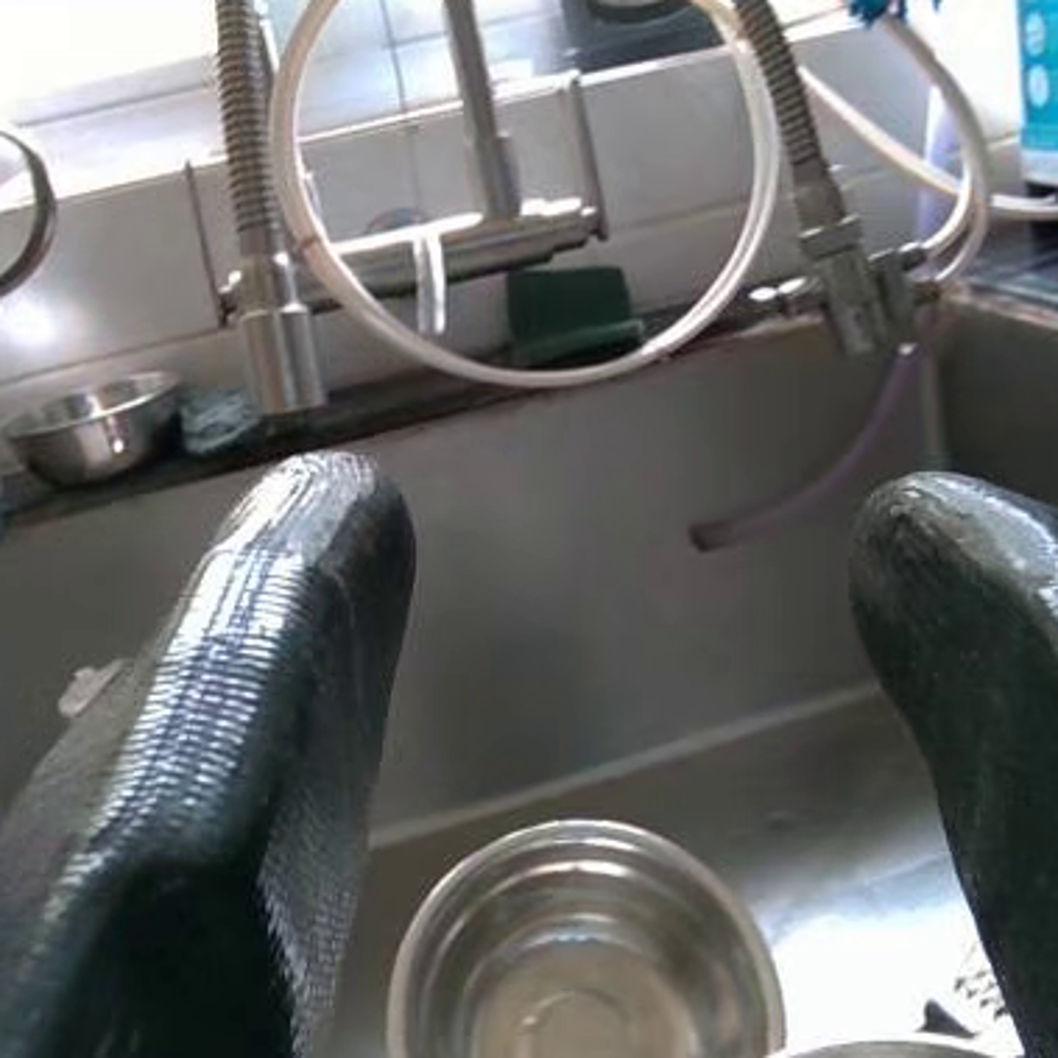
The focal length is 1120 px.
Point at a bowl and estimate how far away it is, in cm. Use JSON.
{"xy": [582, 1003], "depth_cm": 45.4}
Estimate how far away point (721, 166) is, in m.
0.60
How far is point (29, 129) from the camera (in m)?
0.59
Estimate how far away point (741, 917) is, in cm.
44.2
